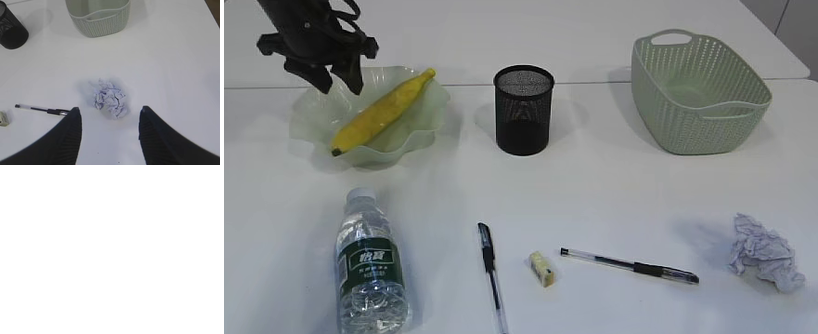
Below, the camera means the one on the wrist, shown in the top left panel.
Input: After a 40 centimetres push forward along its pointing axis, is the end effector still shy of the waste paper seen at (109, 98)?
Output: no
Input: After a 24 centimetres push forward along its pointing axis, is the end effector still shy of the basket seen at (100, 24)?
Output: yes
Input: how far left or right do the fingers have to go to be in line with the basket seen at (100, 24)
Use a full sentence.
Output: Relative to the jaws, the side-to-side position of the basket seen at (100, 24) is 1.4 centimetres to the left.
